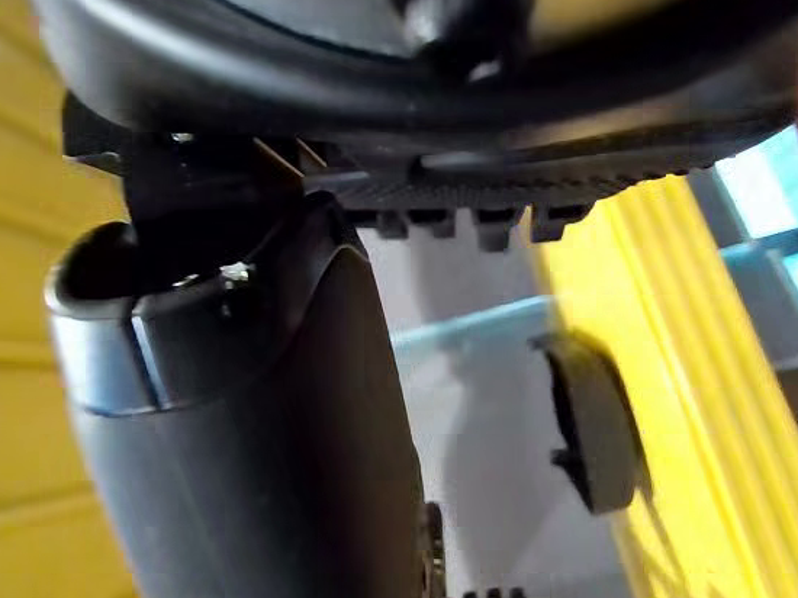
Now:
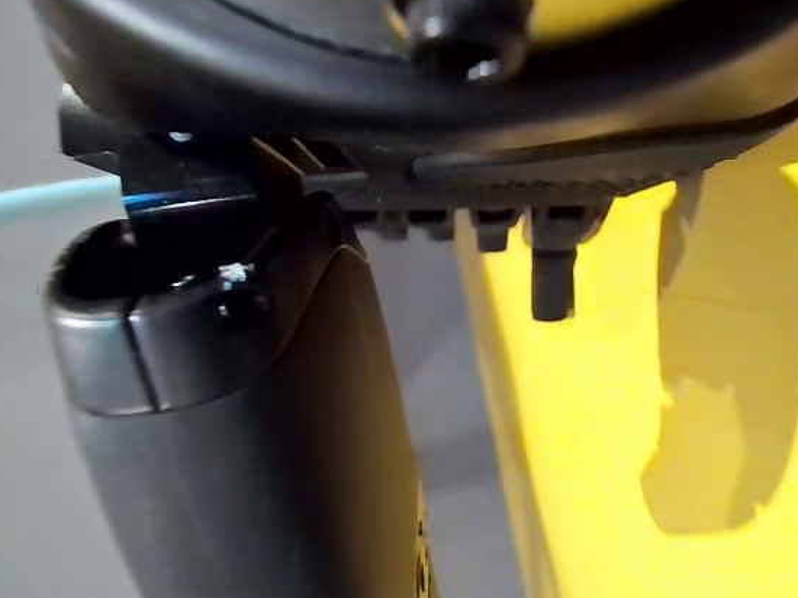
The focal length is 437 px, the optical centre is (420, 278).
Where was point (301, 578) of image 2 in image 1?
on the gripper
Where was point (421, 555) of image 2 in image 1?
on the gripper
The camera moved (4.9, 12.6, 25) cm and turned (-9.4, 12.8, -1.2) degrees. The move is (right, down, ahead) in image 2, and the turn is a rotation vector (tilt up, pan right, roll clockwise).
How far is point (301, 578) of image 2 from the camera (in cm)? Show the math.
Match in image 1: it moves with the camera, so can't triangulate
Estimated depth ≈ 5.7 cm
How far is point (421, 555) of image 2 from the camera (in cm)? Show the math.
Match in image 1: it moves with the camera, so can't triangulate
Estimated depth ≈ 9.1 cm
